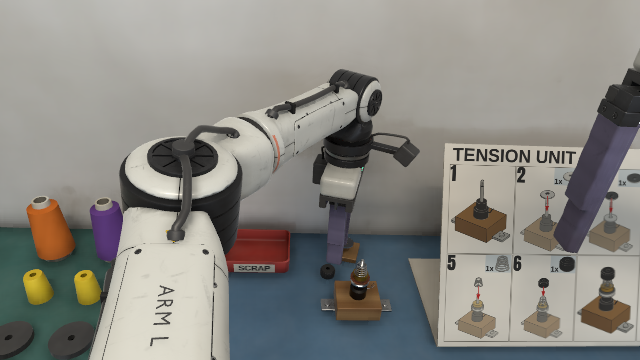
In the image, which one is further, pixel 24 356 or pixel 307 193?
pixel 307 193

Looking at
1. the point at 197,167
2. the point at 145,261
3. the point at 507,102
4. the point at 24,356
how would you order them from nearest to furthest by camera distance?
the point at 145,261 < the point at 197,167 < the point at 24,356 < the point at 507,102

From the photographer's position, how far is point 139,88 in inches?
26.99

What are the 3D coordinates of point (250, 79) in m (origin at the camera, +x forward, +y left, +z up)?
(0.685, 0.111, 0.161)

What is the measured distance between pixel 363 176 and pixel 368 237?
0.443 ft

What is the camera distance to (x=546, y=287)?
2.111 feet

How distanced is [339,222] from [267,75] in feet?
0.86

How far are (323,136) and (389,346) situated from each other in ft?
1.14

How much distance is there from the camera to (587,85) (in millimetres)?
714

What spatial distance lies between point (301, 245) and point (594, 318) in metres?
0.49

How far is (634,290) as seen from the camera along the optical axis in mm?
654

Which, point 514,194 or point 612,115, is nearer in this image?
point 612,115

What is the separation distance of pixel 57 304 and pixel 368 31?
639mm

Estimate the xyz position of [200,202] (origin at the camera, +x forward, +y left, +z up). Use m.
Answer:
(0.288, 0.080, -0.015)

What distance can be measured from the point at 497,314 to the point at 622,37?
1.562 ft

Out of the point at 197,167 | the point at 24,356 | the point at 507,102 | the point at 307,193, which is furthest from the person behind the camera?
the point at 307,193

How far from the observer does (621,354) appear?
64.7cm

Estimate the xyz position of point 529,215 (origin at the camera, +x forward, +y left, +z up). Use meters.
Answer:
(0.638, -0.312, -0.053)

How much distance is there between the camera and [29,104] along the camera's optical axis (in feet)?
2.27

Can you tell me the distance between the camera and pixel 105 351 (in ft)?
0.66

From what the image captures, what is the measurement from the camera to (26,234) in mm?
798

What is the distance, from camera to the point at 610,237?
2.126 ft

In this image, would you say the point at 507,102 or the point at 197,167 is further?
the point at 507,102
